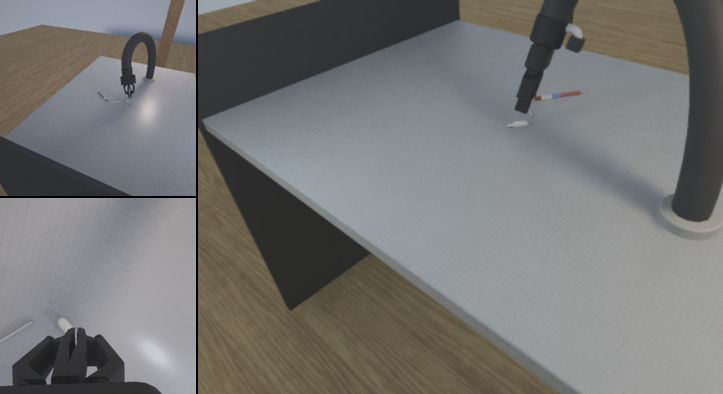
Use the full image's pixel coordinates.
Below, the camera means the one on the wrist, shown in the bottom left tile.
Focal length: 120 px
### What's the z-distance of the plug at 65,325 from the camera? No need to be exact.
16 cm

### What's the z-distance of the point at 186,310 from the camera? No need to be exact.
26 cm

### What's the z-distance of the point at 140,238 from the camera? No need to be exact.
18 cm

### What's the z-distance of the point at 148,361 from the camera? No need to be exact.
26 cm

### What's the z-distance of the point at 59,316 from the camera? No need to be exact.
17 cm

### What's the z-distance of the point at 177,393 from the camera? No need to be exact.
33 cm

